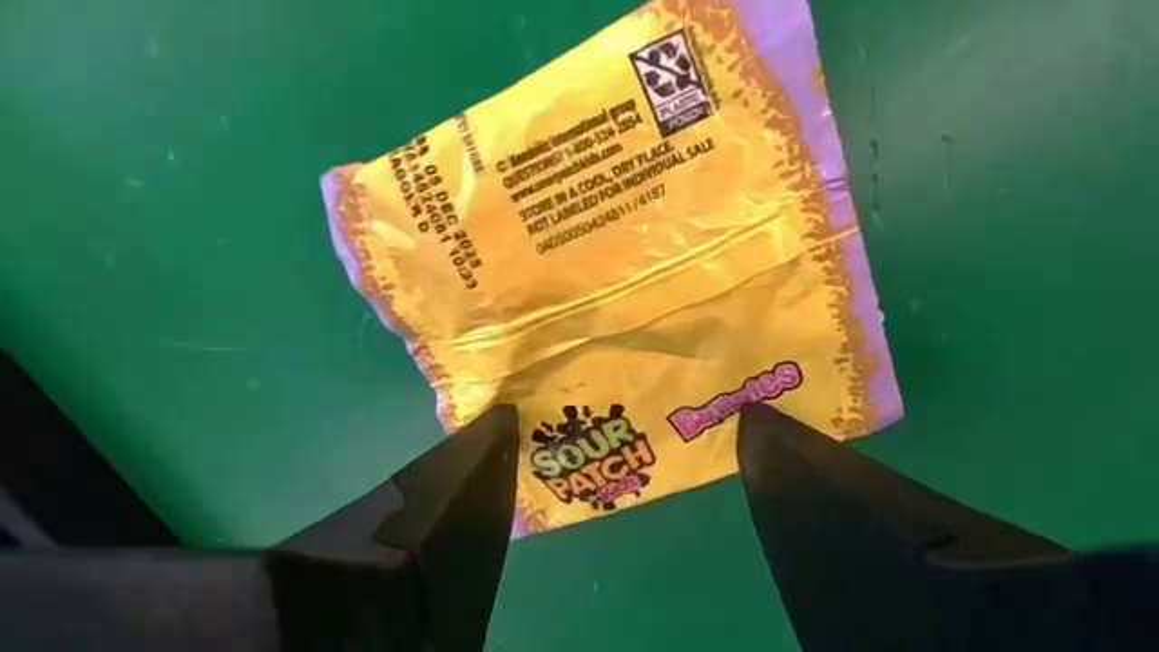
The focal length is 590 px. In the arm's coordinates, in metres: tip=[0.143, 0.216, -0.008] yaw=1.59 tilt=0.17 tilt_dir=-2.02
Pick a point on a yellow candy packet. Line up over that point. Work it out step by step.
Yellow candy packet: at (602, 247)
Going straight down, the gripper lands at: (637, 433)
Offset right in the picture ≈ -0.005 m
Offset up in the picture ≈ 0.035 m
Picture right, in the arm's axes = (cos(yaw), sin(yaw)) = (cos(1.59), sin(1.59)) = (-0.019, 1.000)
Picture up, in the arm's axes = (-sin(yaw), cos(yaw)) = (-1.000, -0.019)
Move = offset right × picture right + offset up × picture up = -0.005 × (-0.019, 1.000) + 0.035 × (-1.000, -0.019) = (-0.035, -0.006) m
Target = tip + move = (0.143, 0.216) + (-0.035, -0.006) = (0.108, 0.210) m
Length of the move = √((-0.035)² + (-0.006)²) = 0.036 m
Lined up to begin with (within 0.02 m)? 0.036 ≥ 0.02, so no
